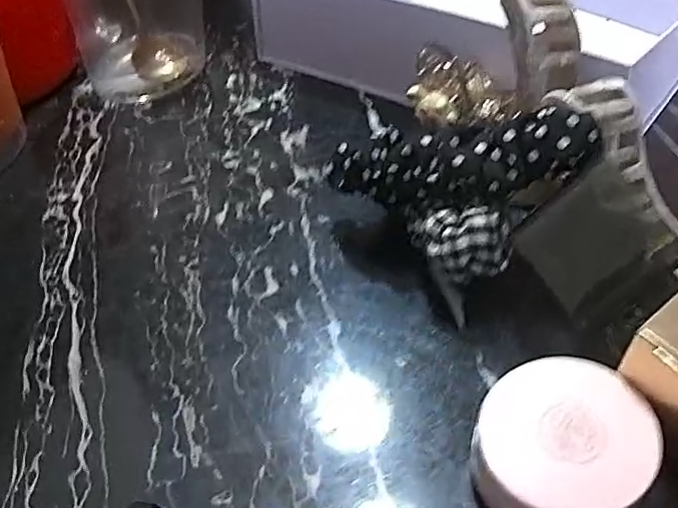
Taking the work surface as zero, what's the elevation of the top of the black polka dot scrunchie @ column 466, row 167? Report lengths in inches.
2.3 inches
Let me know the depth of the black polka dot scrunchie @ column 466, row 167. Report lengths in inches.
7.8 inches
